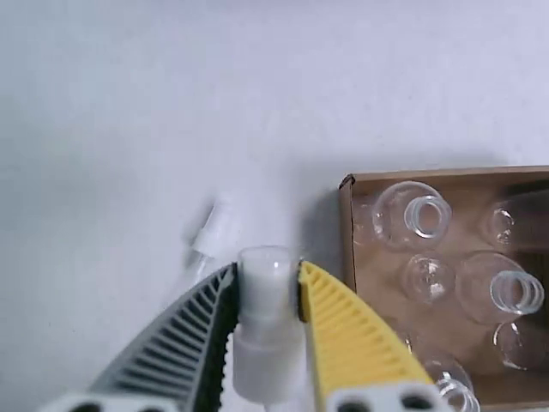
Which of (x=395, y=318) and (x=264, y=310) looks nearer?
(x=264, y=310)

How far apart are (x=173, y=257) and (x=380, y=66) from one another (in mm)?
225

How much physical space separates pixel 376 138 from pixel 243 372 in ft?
0.755

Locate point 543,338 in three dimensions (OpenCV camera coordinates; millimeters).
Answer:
(203, 99, 292)

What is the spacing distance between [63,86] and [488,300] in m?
0.367

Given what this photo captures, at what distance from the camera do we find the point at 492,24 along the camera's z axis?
1.068 ft

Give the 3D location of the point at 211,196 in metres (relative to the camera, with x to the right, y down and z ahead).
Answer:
(-0.050, -0.009, 0.301)

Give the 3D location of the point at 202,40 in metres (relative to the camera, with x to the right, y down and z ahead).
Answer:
(-0.058, -0.134, 0.314)

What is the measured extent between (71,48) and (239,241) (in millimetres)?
203

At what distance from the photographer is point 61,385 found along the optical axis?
280 millimetres

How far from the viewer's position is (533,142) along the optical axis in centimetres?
31.4

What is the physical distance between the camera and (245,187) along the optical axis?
30.3 centimetres

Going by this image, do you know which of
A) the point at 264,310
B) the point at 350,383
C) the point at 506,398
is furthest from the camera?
the point at 506,398

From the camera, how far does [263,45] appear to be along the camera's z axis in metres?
0.315

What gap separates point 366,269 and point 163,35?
0.807 feet

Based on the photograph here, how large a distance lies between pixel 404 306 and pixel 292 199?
4.61 inches

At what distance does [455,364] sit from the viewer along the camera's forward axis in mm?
290

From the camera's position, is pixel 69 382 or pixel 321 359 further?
pixel 69 382

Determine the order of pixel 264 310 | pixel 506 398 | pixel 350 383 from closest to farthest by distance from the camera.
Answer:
pixel 350 383 < pixel 264 310 < pixel 506 398

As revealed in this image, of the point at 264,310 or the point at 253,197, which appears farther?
the point at 253,197

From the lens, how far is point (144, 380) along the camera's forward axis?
0.081m

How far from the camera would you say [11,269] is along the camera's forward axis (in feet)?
0.944

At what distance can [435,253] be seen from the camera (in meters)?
0.296
